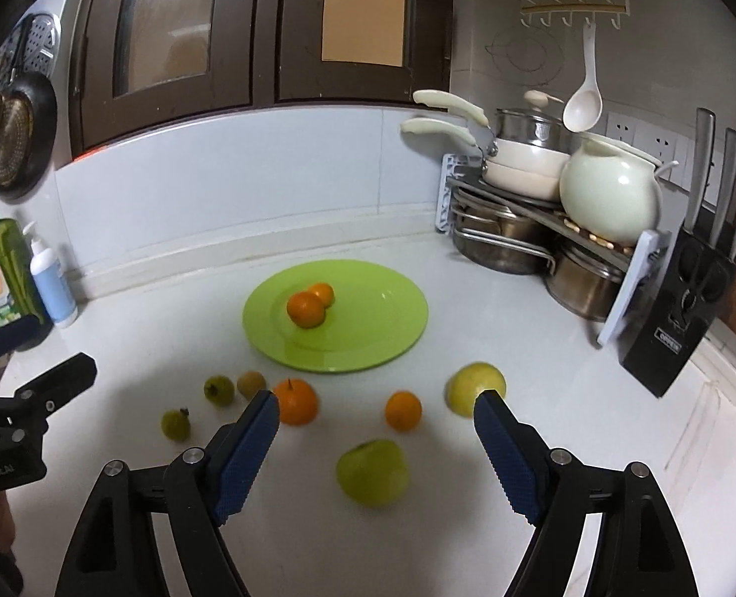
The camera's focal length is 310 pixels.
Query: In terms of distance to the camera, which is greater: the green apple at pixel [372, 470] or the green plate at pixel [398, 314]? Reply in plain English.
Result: It would be the green plate.
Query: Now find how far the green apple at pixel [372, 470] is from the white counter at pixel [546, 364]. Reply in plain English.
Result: That's roughly 24.8 cm.
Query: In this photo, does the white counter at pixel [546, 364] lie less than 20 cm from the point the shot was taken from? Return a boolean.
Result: False
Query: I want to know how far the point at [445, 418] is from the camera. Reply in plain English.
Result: About 25.3 cm from the camera.
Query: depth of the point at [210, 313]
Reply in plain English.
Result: Roughly 37.5 cm.
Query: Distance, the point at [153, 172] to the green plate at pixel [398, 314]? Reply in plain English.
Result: My estimate is 43.5 cm.
